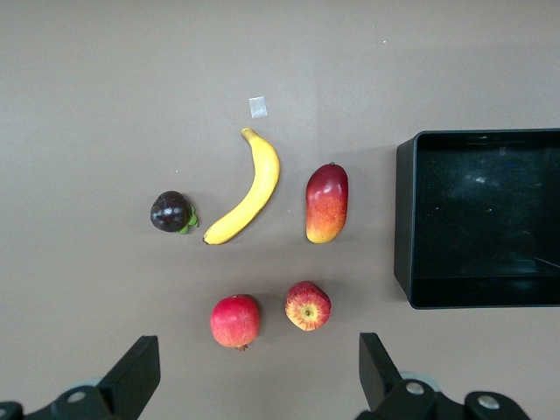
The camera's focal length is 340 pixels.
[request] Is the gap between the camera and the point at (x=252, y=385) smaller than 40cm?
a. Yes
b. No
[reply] b
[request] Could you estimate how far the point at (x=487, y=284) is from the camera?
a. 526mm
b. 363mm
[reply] a
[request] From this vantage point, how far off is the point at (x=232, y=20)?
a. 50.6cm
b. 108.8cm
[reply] a
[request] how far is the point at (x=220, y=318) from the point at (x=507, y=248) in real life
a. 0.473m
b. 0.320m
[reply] a
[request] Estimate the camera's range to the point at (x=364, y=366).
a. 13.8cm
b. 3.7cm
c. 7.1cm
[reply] a
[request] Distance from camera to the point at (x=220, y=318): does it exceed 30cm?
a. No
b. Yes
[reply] b
